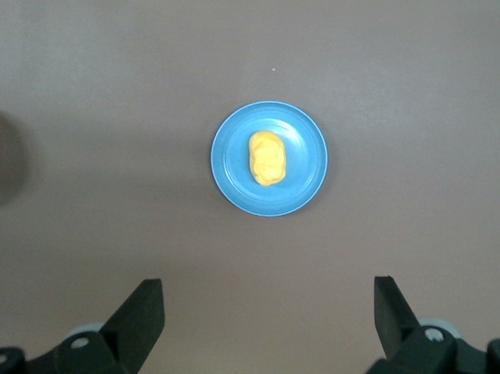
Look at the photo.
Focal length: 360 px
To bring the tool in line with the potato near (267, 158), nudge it left.
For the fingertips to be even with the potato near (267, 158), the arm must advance 0.423 m.
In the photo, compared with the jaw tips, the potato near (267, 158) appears higher.
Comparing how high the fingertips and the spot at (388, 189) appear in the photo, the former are lower.
